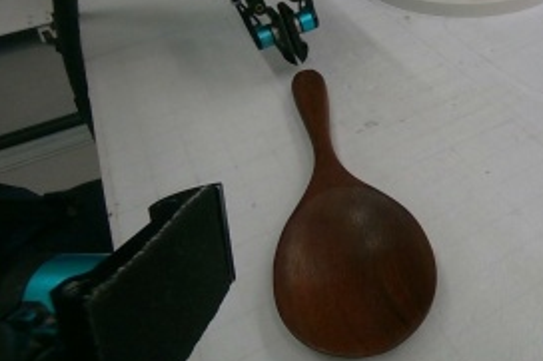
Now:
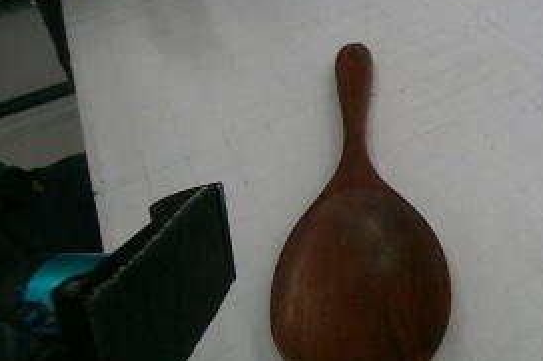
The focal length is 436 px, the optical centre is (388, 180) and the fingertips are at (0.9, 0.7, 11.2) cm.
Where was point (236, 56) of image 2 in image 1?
[245, 89]
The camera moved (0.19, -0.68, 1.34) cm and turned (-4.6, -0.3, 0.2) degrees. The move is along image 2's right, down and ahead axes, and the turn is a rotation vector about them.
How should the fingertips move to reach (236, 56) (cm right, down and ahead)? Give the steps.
Match in image 1: (245, 89)
Lens distortion: small
Corrected for the turn = (245, 89) rotated by (4.6, 0.3, -0.2) degrees = (244, 52)
Parallax in x = 244 - 236 = 8 px, too small to triangulate
Depth ≈ 30.2 cm
Right of the camera = (x - centre x) × depth / focal length = (236 - 388) × 30.2 / 436 = -10.5 cm
Down from the camera = (y - centre y) × depth / focal length = (56 - 180) × 30.2 / 436 = -8.6 cm
From the fingertips = (right, down, depth) - fingertips = (-10.5, -8.6, 30.2) - (0.9, 0.7, 11.2) = (-11.4, -9.3, 19.0) cm
Between the fingers? no
